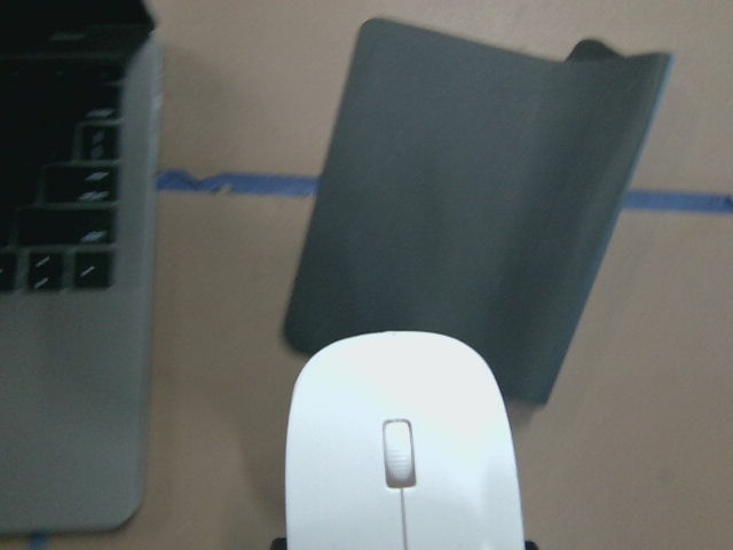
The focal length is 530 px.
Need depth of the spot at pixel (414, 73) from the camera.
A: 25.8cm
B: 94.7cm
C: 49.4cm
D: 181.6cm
A

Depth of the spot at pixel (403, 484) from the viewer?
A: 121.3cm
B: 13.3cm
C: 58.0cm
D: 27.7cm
B

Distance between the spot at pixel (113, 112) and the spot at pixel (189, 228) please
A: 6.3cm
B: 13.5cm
A

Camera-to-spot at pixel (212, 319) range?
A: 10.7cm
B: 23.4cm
B

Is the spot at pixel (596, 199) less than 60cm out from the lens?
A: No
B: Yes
B

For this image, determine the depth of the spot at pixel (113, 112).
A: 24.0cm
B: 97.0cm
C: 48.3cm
A

